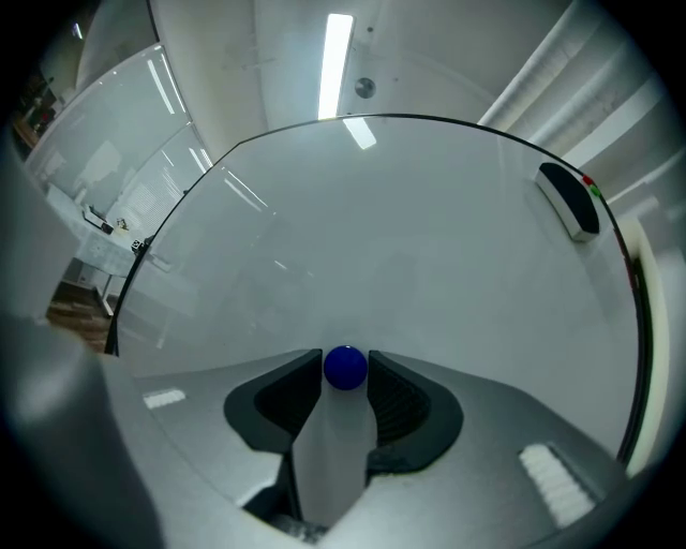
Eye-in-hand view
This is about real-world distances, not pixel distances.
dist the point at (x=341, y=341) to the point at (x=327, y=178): 0.199 metres
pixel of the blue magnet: (x=346, y=367)
